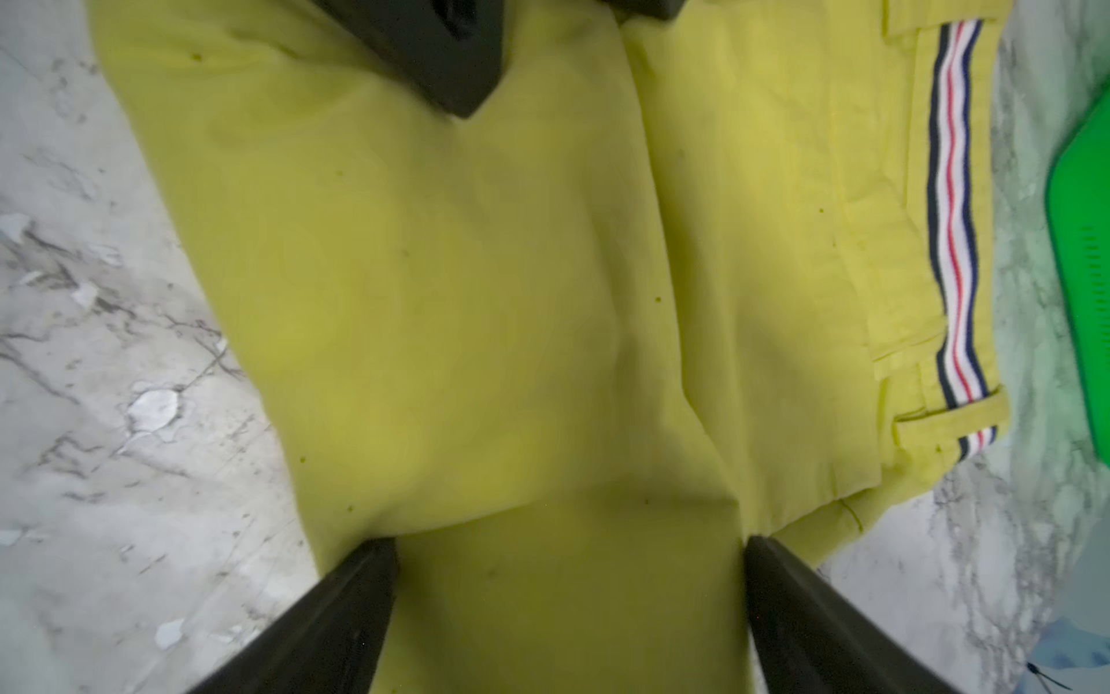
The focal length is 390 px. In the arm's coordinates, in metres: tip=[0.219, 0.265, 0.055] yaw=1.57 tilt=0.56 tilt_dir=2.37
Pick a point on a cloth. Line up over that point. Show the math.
Cloth: pixel (607, 324)
Spot straight below the gripper: (547, 552)
Error right in the picture: about 0.013 m
Error up in the picture: about 0.055 m
Picture right, in the arm's axes = (cos(yaw), sin(yaw)) = (cos(1.57), sin(1.57)) = (0.001, 1.000)
Picture up, in the arm's axes = (-sin(yaw), cos(yaw)) = (-1.000, 0.001)
Move = error right * picture right + error up * picture up = 0.013 * (0.001, 1.000) + 0.055 * (-1.000, 0.001) = (-0.055, 0.013) m
New position = tip + move = (0.219, 0.265) + (-0.055, 0.013) = (0.164, 0.278) m
Length of the move = sqrt((-0.055)^2 + 0.013^2) = 0.057 m
Lined up to begin with (within 0.02 m)? 0.057 >= 0.02, so no
